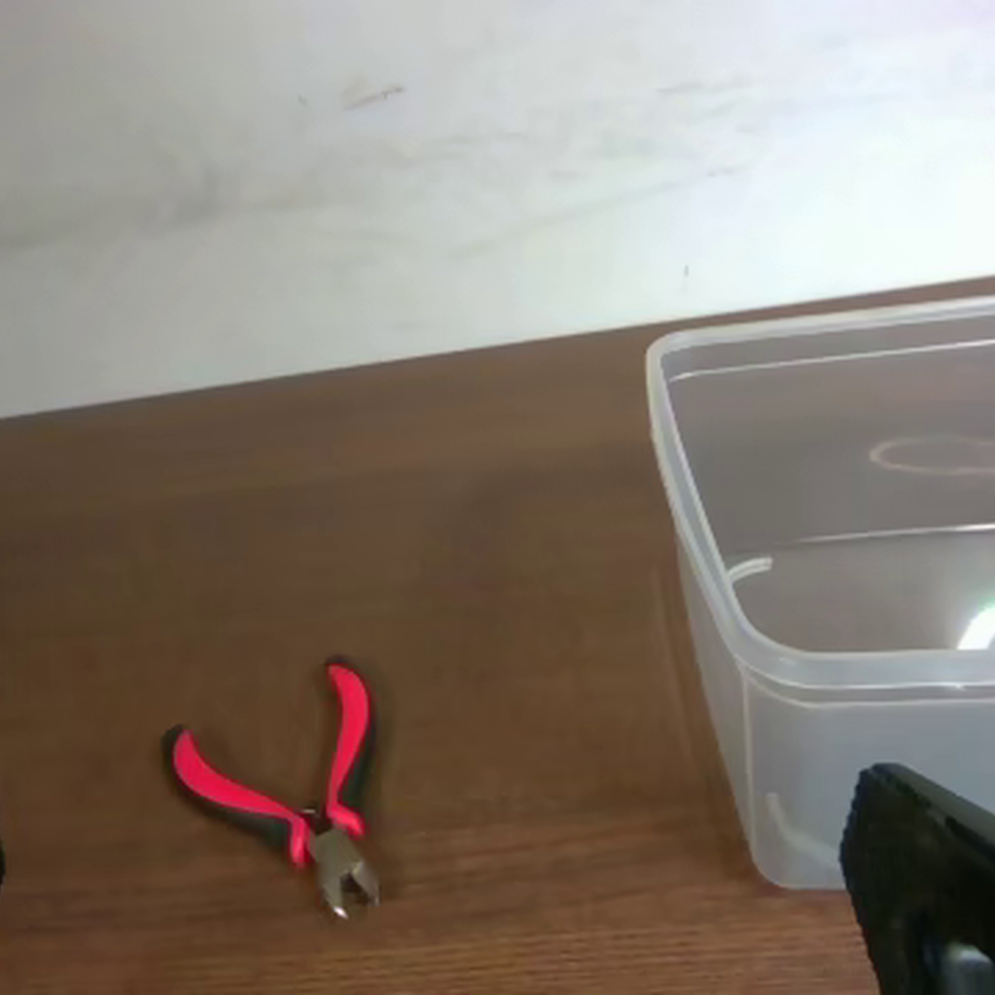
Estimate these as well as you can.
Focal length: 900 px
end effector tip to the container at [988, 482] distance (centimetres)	35.4
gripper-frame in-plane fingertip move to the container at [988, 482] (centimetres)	22.7 to the right / 8.1 down
